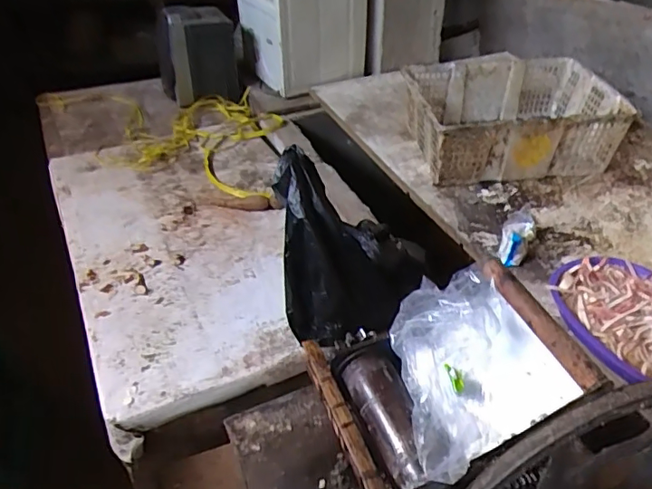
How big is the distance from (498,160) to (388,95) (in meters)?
0.49

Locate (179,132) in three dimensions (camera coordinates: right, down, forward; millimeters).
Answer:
(-406, -310, 1486)

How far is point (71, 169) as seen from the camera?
137.4cm

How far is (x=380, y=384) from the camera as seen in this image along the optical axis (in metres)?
0.55

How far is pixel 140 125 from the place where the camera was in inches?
60.40

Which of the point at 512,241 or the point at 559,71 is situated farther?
the point at 559,71

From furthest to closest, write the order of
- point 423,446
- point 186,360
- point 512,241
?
point 512,241 → point 186,360 → point 423,446

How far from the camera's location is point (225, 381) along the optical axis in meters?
0.86

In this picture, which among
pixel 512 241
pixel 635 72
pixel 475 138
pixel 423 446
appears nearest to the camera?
pixel 423 446

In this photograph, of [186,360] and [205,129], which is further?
[205,129]

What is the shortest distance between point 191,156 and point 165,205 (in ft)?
0.80

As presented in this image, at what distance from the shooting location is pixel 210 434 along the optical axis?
88.6cm

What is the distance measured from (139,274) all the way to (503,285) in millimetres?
737

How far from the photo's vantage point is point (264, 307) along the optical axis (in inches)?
39.25

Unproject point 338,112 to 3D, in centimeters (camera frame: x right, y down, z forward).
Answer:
(3.6, -38.3, 155.1)

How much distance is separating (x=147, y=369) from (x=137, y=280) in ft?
0.69

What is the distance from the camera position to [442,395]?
527 mm

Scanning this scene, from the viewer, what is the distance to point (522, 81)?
4.731 ft

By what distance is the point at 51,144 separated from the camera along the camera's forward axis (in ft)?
4.86

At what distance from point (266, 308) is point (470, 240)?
44.8 centimetres

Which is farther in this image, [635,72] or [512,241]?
[635,72]

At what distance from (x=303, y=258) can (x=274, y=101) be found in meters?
0.94

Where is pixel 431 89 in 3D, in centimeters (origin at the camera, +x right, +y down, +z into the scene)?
(27.4, -40.3, 138.0)
